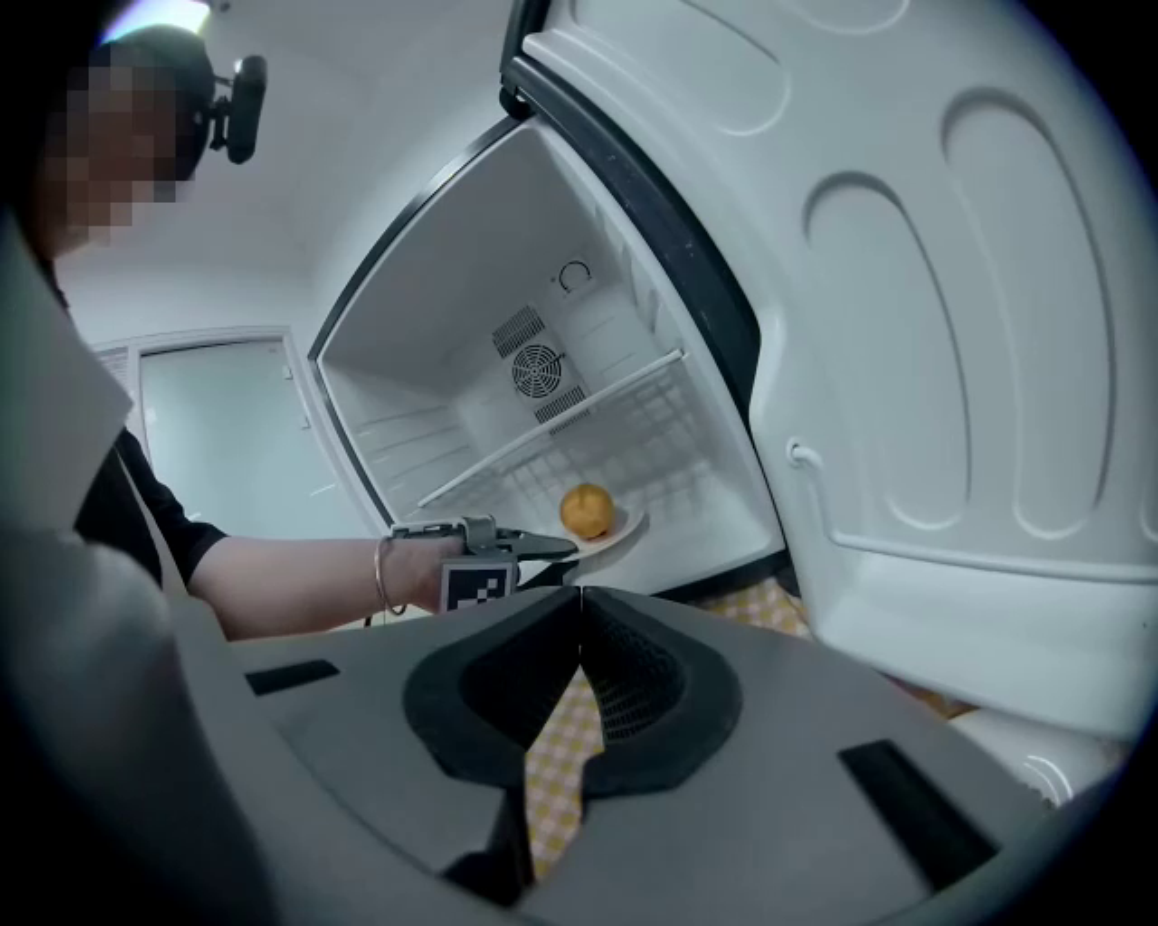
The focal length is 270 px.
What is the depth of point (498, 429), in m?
0.47
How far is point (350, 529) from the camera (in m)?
1.23
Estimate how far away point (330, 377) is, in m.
0.28
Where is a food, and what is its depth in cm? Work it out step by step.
Location: (585, 510)
Opposite edges: (560, 511), (614, 511)
Span in the image = 614 - 560 = 54 px
True span ≈ 7.1 cm
Distance from the camera = focal length · true span / span in the image = 270 · 7.1 / 54 = 35.5 cm
